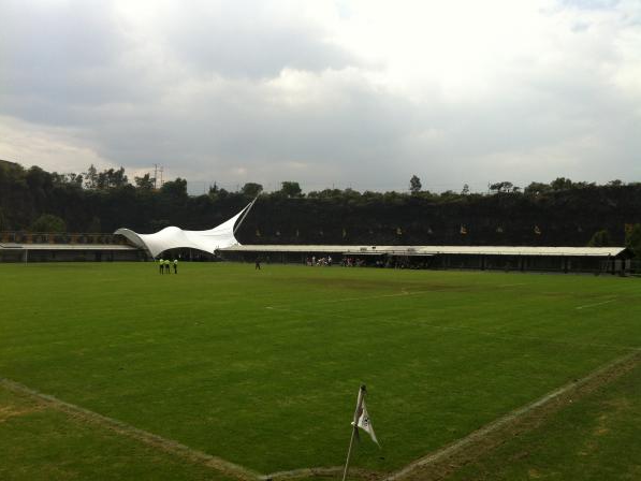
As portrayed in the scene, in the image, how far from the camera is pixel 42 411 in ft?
25.5

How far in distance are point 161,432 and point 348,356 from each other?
18.2ft

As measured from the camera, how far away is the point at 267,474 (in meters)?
5.89

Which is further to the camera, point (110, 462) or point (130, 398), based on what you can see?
point (130, 398)

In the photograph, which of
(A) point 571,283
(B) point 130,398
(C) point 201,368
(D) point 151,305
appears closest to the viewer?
(B) point 130,398

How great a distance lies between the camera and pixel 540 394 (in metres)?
9.21

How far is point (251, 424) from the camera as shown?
735cm

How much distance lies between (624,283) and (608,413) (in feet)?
119

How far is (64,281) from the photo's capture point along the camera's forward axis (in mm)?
33703

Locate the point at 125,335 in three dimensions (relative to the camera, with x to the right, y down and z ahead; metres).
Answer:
(-4.98, 2.42, 13.97)

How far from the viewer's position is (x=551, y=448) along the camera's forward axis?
22.3 ft

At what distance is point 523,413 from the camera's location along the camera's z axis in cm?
811

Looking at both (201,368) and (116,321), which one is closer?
(201,368)

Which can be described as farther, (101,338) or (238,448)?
(101,338)

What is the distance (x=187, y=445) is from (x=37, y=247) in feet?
259

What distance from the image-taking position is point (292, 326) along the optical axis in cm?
1598

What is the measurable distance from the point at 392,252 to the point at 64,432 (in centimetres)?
6576

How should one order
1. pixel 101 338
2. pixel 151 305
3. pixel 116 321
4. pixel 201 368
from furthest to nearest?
pixel 151 305 → pixel 116 321 → pixel 101 338 → pixel 201 368

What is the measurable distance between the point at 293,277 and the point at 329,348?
28797 millimetres

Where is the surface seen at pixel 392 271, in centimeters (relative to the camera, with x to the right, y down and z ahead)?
(754, 322, 5748)

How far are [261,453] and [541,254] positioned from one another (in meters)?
59.0

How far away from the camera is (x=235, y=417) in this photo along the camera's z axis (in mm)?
7639

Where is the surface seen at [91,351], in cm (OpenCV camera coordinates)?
(-497, 242, 1191)
